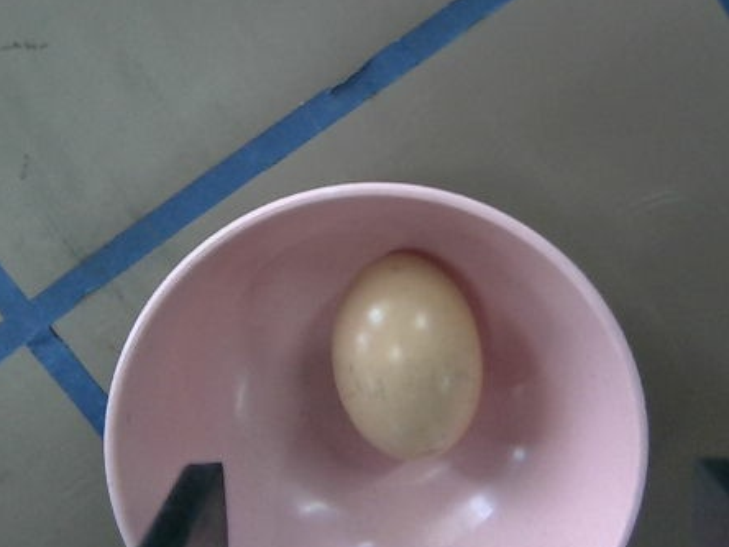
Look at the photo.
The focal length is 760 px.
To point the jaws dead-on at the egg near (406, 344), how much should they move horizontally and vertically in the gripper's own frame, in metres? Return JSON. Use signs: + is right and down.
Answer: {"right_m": -0.009, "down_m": -0.015}
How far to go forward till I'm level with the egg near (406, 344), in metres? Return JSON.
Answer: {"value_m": 0.050}
